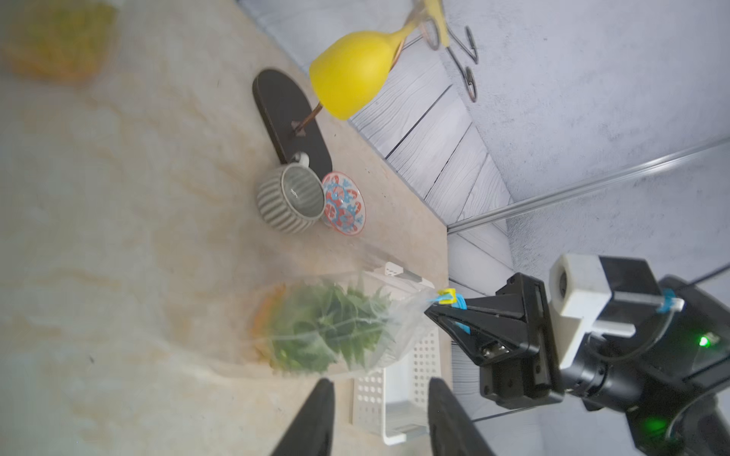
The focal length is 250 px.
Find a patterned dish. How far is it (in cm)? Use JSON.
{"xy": [343, 216], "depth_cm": 51.7}
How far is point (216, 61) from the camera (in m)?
0.405
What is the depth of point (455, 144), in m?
0.741
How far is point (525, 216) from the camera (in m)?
0.903
